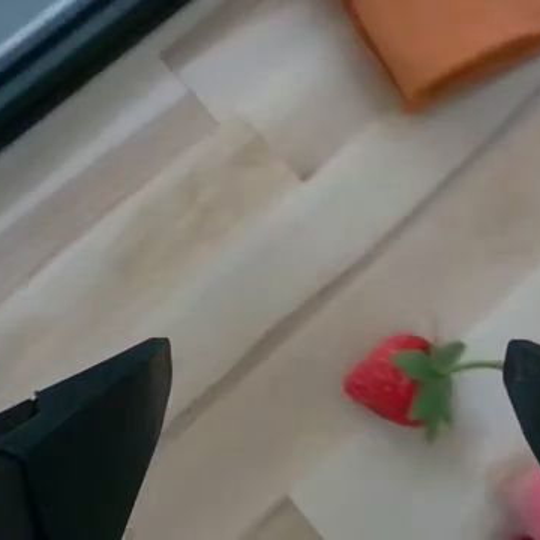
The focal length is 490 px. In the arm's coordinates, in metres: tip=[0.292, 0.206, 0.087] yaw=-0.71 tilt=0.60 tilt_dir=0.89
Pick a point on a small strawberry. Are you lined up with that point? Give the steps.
Small strawberry: pixel (396, 381)
Spot straight below the gripper: (328, 378)
Gap right in the image ~ 0.022 m
Gap up in the image ~ -0.002 m
Image right, in the arm's axes = (cos(yaw), sin(yaw)) = (cos(-0.71), sin(-0.71)) = (0.758, -0.652)
Image up, in the arm's axes = (-sin(yaw), cos(yaw)) = (0.652, 0.758)
Move = gap right * image right + gap up * image up = 0.022 * (0.758, -0.652) + (-0.002) * (0.652, 0.758) = (0.015, -0.016) m
New position = tip + move = (0.292, 0.206) + (0.015, -0.016) = (0.307, 0.190) m
Length of the move = sqrt(0.015**2 + (-0.016)**2) = 0.022 m
Lined up (within 0.02 m)? 0.022 >= 0.02, so no
